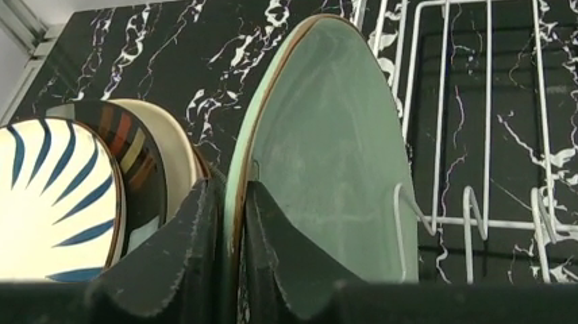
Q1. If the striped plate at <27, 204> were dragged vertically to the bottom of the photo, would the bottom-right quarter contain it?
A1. no

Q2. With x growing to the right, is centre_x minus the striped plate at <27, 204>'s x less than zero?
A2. no

